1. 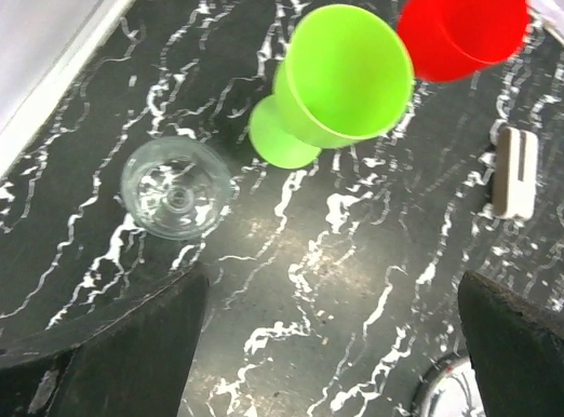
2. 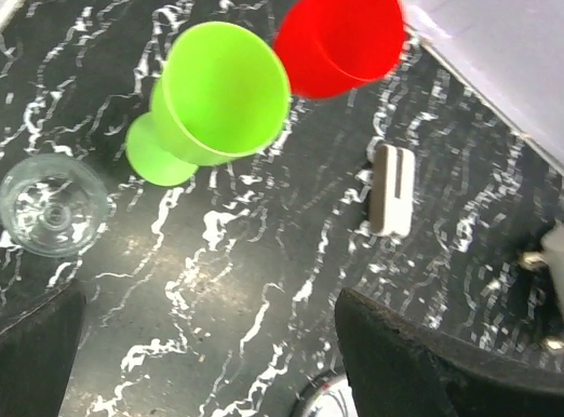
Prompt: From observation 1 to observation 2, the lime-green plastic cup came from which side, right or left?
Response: Right.

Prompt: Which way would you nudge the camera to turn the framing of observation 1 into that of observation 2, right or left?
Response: Right.

